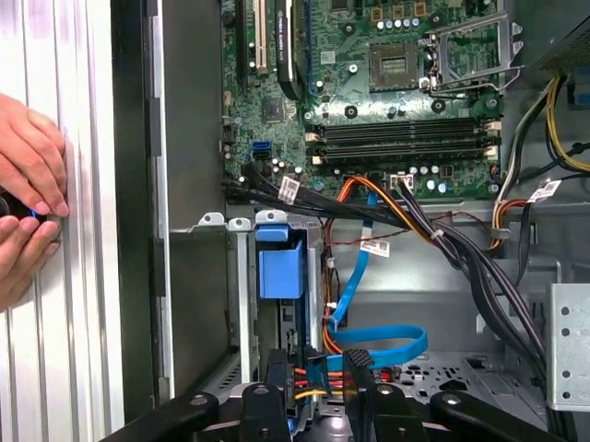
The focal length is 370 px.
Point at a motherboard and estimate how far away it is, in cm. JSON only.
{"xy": [343, 87], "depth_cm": 33.0}
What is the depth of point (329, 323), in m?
0.264
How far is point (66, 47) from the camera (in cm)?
40.0
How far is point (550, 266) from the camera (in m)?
0.309
